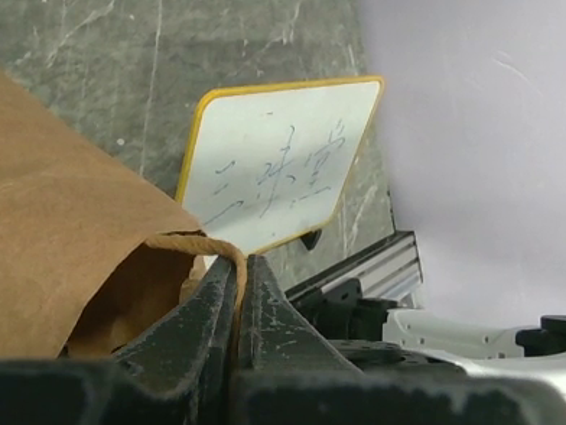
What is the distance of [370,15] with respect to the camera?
36.65 inches

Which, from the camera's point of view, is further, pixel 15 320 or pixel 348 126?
pixel 348 126

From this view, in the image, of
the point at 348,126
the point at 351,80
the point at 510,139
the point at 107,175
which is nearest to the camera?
the point at 107,175

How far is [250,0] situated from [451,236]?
19.85 inches

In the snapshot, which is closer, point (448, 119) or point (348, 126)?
point (348, 126)

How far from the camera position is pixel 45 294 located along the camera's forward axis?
150mm

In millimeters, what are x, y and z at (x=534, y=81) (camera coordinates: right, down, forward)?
(357, -186, 801)

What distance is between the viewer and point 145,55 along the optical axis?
581 millimetres

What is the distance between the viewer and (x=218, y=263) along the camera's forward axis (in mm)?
129

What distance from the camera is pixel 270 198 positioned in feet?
2.027

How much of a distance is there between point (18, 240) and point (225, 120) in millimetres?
339

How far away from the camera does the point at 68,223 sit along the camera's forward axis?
0.167m

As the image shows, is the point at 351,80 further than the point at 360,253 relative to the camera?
No

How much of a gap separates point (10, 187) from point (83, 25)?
40.0 centimetres

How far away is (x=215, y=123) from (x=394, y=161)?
0.553m

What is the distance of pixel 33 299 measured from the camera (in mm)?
149

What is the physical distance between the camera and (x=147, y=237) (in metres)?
0.164

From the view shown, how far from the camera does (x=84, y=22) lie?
52.8 centimetres

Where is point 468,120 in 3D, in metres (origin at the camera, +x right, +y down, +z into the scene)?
(0.287, -0.142, 0.876)

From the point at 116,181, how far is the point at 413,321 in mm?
487

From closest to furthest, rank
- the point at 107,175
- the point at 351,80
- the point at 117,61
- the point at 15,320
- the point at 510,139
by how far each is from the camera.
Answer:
the point at 15,320
the point at 107,175
the point at 117,61
the point at 351,80
the point at 510,139

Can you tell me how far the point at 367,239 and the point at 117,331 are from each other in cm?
72.6

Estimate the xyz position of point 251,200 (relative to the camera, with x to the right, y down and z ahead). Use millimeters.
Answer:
(-33, -13, 591)
